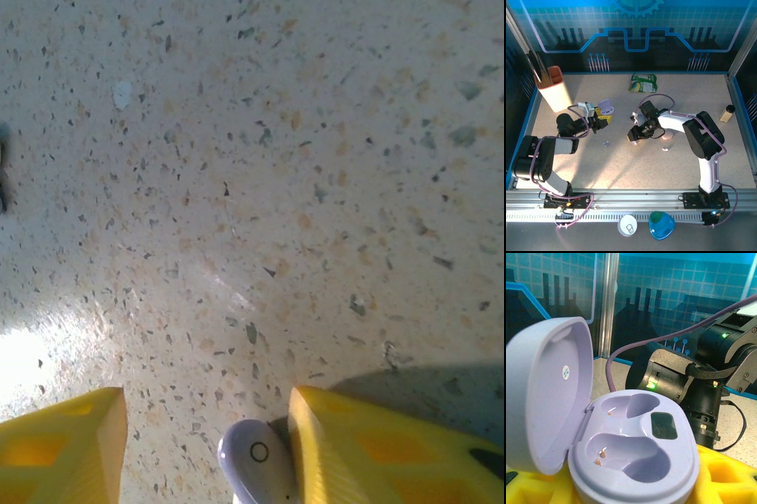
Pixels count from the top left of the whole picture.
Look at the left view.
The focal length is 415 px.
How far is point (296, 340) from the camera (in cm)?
9.2
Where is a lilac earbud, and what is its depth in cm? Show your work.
Location: (258, 462)
Endpoints: (223, 471), (291, 457)
Apparent span = √((291 - 223)² + (471 - 457)²) = 69 px
Actual span ≈ 1.5 cm
Distance from the camera = focal length × actual span / apparent span = 415 × 1.5 / 69 = 9.0 cm
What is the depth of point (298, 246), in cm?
8.8
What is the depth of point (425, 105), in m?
0.070
